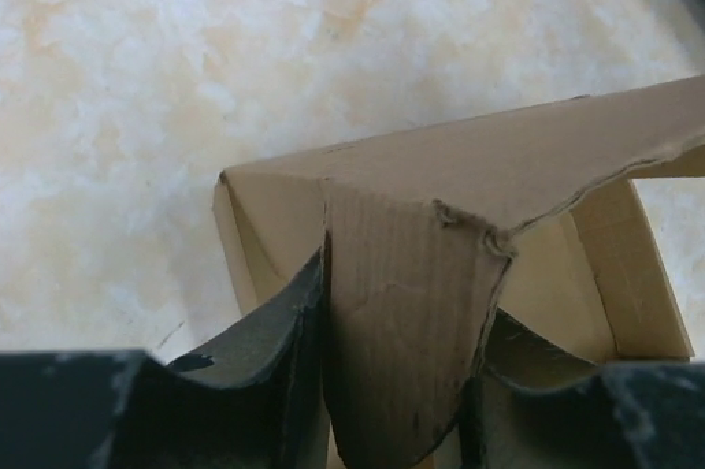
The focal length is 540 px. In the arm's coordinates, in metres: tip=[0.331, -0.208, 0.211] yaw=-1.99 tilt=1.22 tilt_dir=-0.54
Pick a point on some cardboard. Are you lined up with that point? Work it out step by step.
Cardboard: pixel (423, 263)
Where the gripper would land if lowered straight down: (290, 322)
Offset right in the picture ~ -0.012 m, after correcting for the viewing angle (in raw pixels, the point is right of the landing spot)
Offset up in the picture ~ -0.013 m, after correcting for the viewing angle (in raw pixels, the point is above the landing spot)
Picture right, in the arm's axes = (cos(yaw), sin(yaw)) = (cos(-1.99), sin(-1.99)) = (-0.407, -0.913)
Picture up, in the arm's axes = (-sin(yaw), cos(yaw)) = (0.913, -0.407)
Move = offset right * picture right + offset up * picture up = -0.012 * (-0.407, -0.913) + (-0.013) * (0.913, -0.407) = (-0.007, 0.016) m
New position = tip + move = (0.331, -0.208) + (-0.007, 0.016) = (0.324, -0.192) m
Length of the move = sqrt((-0.007)**2 + 0.016**2) = 0.017 m
Lined up (within 0.02 m)? 0.017 < 0.02, so yes
